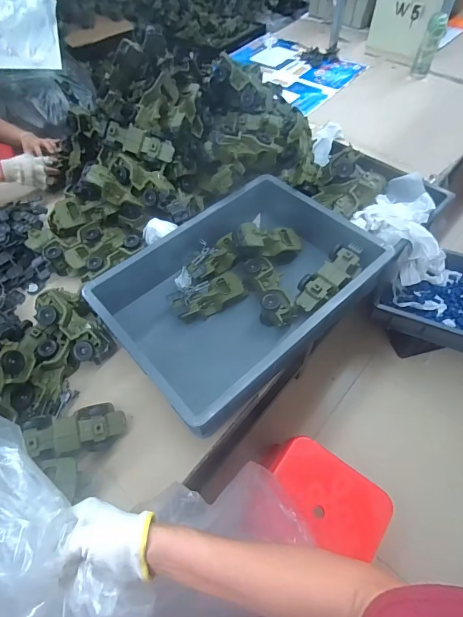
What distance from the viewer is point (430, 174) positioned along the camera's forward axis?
3.804ft

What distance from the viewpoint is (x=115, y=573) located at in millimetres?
349

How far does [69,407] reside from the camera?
0.74m

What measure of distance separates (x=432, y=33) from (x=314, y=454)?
64.34 inches

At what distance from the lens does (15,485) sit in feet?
1.17

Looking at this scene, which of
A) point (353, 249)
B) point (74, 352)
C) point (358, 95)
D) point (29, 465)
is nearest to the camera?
point (29, 465)

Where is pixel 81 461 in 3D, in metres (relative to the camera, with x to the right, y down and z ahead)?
(-0.295, 0.300, 0.667)

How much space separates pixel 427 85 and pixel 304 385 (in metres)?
1.33

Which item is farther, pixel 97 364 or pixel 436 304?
pixel 436 304

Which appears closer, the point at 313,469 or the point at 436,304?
the point at 313,469

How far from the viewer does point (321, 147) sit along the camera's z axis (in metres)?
1.13

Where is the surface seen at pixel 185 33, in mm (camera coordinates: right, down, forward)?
(-271, -1575, 1990)

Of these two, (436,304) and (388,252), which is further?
(436,304)

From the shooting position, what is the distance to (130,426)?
73.1cm

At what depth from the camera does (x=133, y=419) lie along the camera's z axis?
73.5 cm

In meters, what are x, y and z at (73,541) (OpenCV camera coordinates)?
(-0.162, 0.238, 0.348)

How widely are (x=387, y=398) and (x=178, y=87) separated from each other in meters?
1.47

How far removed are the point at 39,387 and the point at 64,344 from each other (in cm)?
10.7

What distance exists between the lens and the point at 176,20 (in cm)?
213.8

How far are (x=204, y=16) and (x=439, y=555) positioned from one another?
117.59 inches

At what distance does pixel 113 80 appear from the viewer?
989 millimetres

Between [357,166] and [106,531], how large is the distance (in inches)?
41.77

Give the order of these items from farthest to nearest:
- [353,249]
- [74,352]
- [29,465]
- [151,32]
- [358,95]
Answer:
[358,95] > [151,32] > [353,249] > [74,352] > [29,465]
